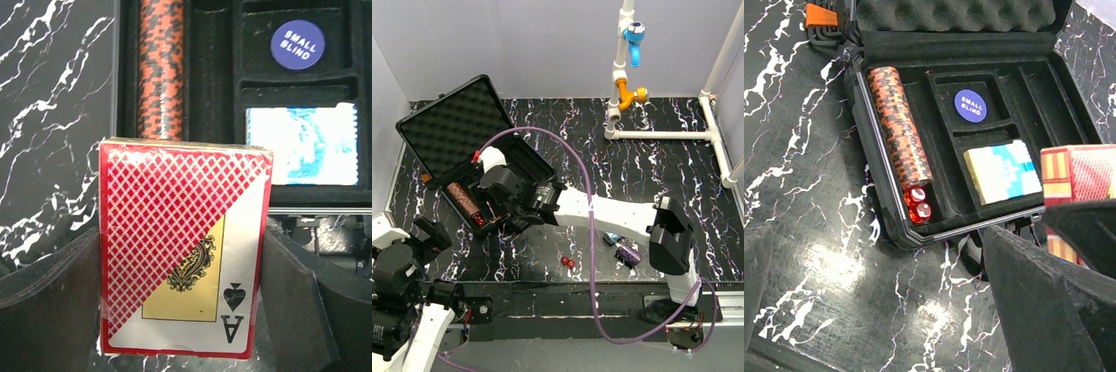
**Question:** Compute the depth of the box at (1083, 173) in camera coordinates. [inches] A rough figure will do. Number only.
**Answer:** 10

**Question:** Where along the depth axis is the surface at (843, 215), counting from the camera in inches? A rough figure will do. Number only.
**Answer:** 14

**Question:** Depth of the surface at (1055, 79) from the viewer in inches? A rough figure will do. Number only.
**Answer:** 21

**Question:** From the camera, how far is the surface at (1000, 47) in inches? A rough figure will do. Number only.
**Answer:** 19

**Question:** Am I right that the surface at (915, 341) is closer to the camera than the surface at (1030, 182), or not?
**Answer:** yes

